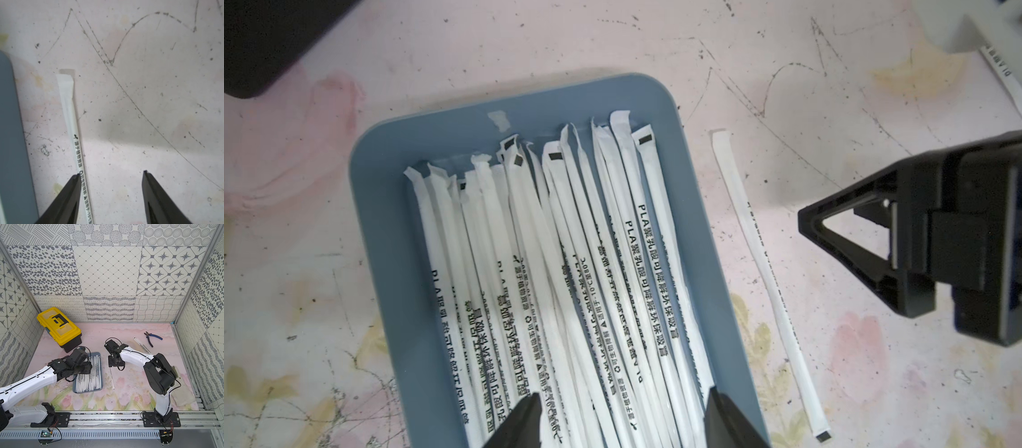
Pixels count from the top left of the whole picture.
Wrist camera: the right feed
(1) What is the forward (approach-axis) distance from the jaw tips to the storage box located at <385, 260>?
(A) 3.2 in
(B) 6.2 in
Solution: (A)
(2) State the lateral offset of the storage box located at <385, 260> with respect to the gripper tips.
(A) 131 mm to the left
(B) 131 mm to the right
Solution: (A)
